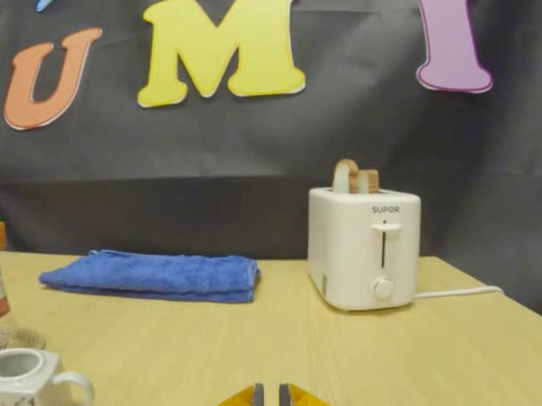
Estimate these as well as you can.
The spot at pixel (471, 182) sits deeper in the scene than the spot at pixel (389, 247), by 8.6 inches.
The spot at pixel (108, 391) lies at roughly 9.7 inches from the camera.
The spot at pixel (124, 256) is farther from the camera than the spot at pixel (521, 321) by 11.6 inches.
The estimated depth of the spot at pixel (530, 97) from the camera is 23.3 inches.
